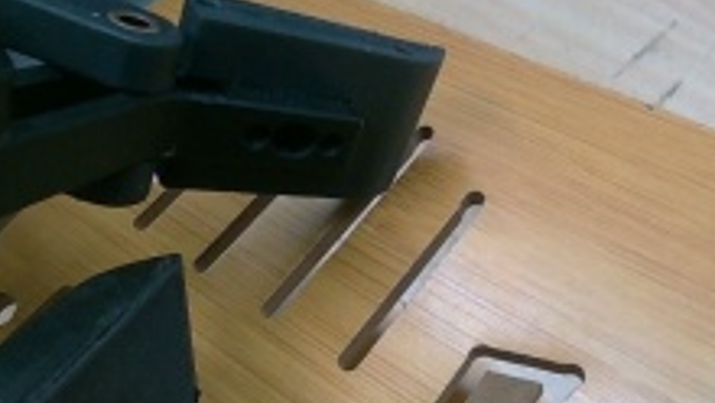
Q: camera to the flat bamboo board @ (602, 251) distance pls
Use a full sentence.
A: The distance between the camera and the flat bamboo board @ (602, 251) comes out to 8.8 cm.
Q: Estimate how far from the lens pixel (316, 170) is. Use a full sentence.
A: From the lens, pixel (316, 170) is about 9.8 cm away.
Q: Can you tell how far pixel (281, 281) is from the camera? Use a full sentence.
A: The camera depth at pixel (281, 281) is 9.8 cm.
